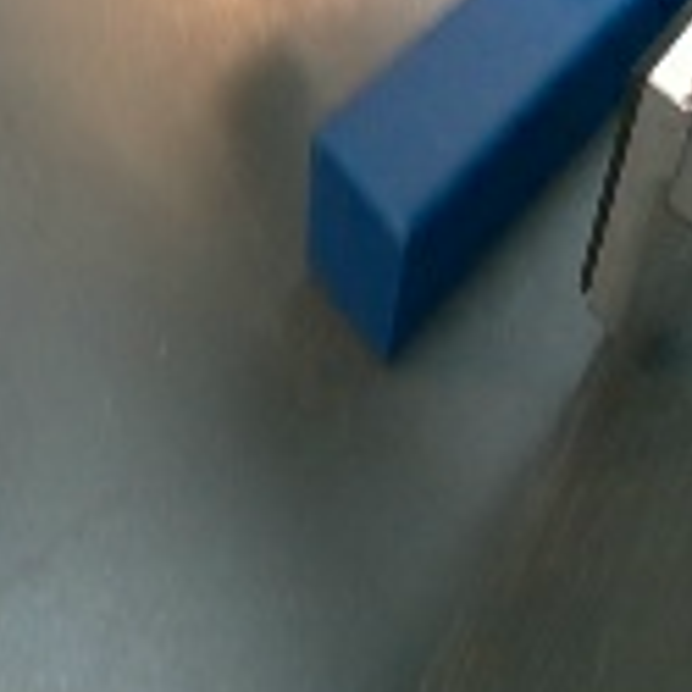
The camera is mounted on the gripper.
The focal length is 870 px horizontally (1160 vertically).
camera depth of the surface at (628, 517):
12.1 cm
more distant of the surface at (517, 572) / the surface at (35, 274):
the surface at (35, 274)
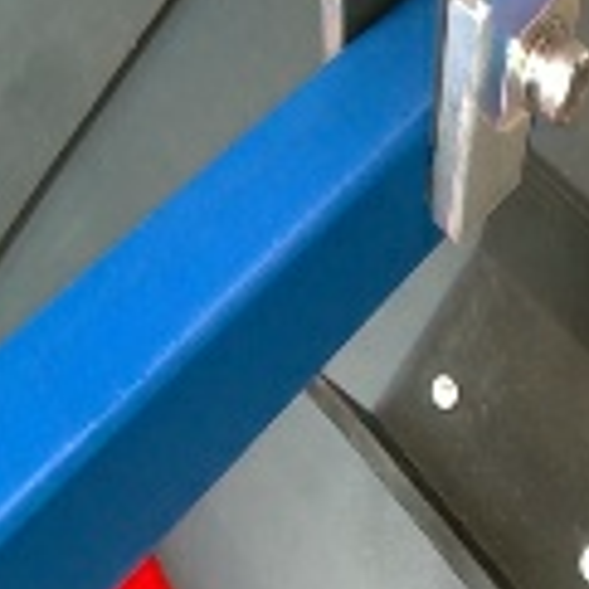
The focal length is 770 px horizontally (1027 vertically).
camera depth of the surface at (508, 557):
28.2 cm
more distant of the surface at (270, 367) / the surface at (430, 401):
the surface at (430, 401)
